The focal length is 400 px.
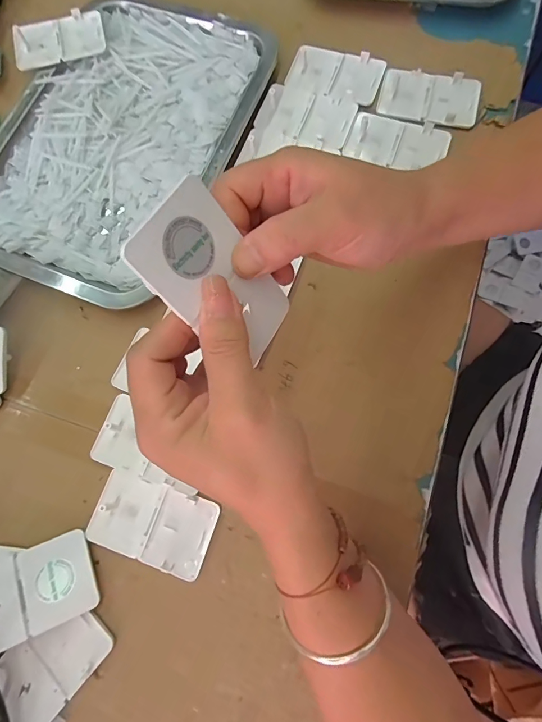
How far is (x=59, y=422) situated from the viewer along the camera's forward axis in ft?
1.031

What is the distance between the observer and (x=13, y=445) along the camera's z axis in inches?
12.29

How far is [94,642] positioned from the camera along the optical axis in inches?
10.62

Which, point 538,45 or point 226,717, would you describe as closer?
point 226,717

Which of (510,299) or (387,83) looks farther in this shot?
(510,299)

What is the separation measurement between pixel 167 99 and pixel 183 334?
0.312 meters

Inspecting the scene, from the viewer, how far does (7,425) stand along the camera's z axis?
315 mm

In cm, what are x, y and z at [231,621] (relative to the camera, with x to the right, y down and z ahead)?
(-2.6, 17.4, 27.3)

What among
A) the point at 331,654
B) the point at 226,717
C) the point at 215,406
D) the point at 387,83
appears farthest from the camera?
the point at 387,83

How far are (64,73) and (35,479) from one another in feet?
1.229

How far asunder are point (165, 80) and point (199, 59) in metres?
0.038

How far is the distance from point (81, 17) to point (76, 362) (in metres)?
0.349

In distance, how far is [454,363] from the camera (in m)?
0.304

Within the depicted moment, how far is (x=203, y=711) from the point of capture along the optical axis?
0.861 feet

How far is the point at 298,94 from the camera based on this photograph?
0.370m

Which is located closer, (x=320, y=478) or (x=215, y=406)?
(x=215, y=406)

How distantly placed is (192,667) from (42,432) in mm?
198

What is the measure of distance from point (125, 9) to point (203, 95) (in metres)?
0.138

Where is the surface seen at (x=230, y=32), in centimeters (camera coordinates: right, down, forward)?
(-3.9, -31.8, 37.8)

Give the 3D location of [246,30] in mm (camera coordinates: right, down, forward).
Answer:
(-23, -319, 377)

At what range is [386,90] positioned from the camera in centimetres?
36.4

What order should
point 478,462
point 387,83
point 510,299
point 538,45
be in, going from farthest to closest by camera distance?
point 510,299 → point 538,45 → point 387,83 → point 478,462

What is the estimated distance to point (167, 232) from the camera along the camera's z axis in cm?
16.4
